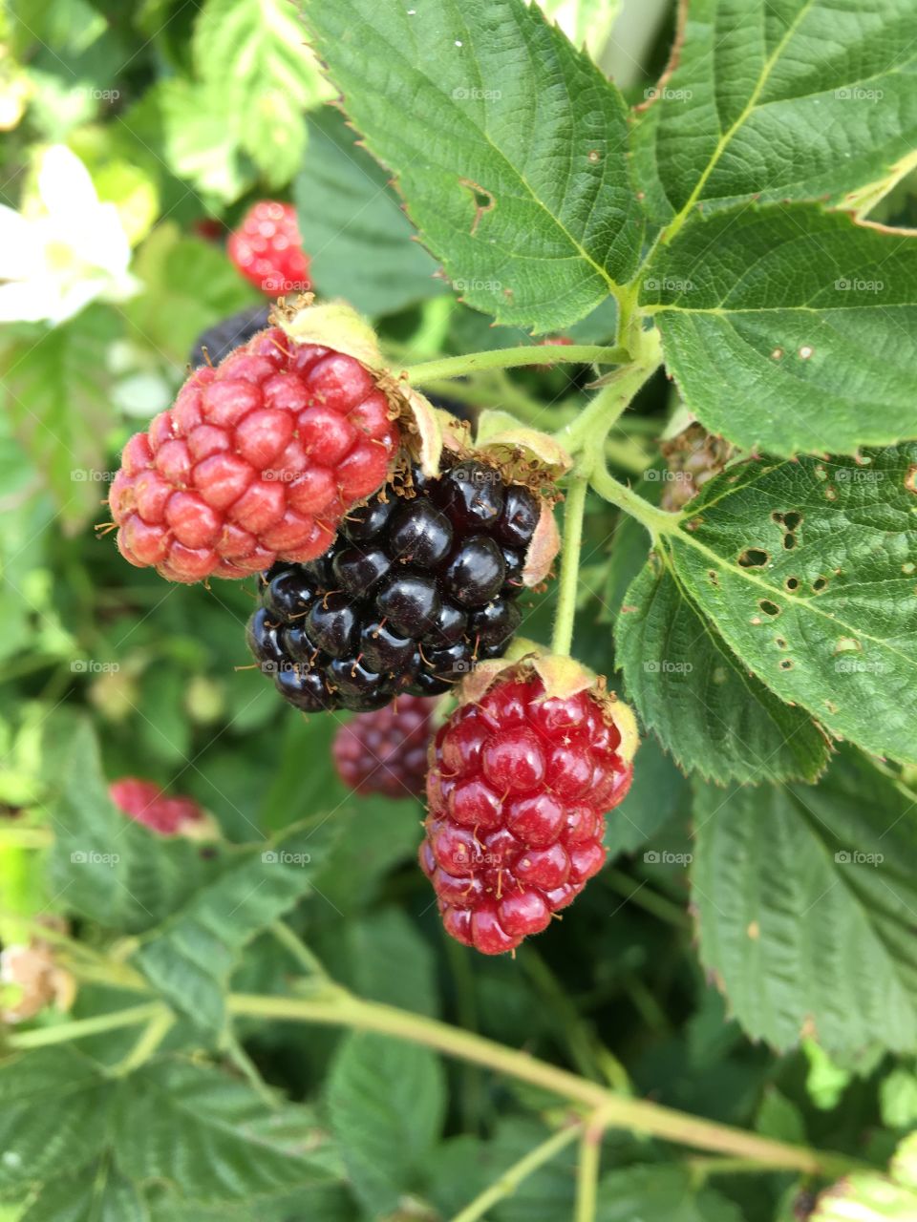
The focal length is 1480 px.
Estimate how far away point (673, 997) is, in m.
0.216
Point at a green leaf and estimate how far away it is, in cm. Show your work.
Location: (214, 1137)
Opposite edges: (114, 1109), (336, 1170)
Apparent size = √((336 - 114)² + (1170 - 1109)²) = 230 px
Physical size ≈ 2.5 cm
Distance = focal length · physical size / apparent size = 1480 · 2.5 / 230 = 16.1 cm
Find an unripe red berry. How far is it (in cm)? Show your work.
Location: (253, 462)
Opposite edges: (121, 548), (375, 382)
Apparent size = √((375 - 121)² + (548 - 382)²) = 303 px
Physical size ≈ 2.3 cm
Distance = focal length · physical size / apparent size = 1480 · 2.3 / 303 = 11.2 cm
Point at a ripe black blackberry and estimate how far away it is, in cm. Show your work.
Location: (400, 594)
Opposite edges: (275, 680), (537, 498)
Apparent size = √((537 - 275)² + (680 - 498)²) = 319 px
Physical size ≈ 2.6 cm
Distance = focal length · physical size / apparent size = 1480 · 2.6 / 319 = 12.1 cm
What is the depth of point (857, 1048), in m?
0.162
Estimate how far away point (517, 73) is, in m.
0.121
